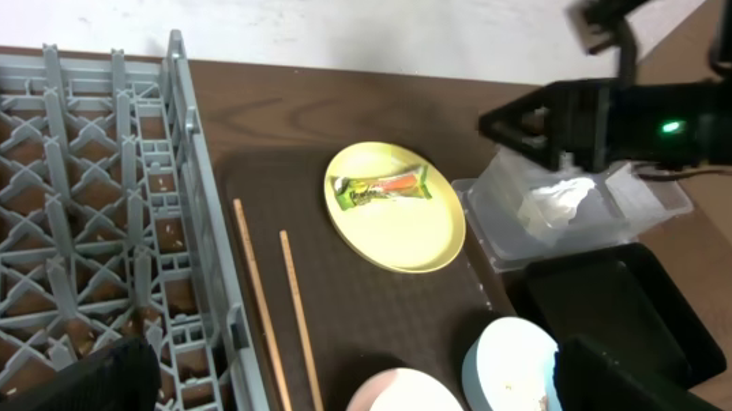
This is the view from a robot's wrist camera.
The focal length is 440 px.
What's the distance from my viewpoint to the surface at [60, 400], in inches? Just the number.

2.5

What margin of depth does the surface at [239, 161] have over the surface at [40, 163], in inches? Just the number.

4.4

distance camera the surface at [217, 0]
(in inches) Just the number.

19.9

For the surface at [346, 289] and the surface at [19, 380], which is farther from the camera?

surface at [346, 289]

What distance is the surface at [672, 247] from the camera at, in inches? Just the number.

30.1

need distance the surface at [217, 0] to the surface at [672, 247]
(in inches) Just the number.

31.6

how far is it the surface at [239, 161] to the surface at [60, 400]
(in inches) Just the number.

17.6

